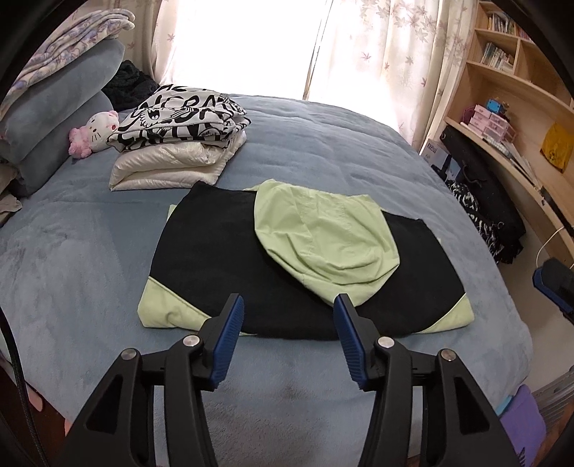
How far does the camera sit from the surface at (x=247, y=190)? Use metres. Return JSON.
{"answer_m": 0.435}
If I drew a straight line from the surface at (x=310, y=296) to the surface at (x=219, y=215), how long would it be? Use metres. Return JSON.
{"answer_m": 0.201}
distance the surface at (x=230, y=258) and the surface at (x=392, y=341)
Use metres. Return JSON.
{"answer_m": 0.267}
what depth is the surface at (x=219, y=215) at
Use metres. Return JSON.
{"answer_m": 0.363}
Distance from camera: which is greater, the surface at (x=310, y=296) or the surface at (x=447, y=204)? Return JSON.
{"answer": "surface at (x=447, y=204)"}
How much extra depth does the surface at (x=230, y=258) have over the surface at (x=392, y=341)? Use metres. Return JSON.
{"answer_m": 0.238}
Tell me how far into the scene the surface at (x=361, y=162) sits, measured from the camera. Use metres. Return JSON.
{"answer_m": 0.647}
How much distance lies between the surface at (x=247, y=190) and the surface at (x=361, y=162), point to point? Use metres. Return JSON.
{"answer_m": 0.412}
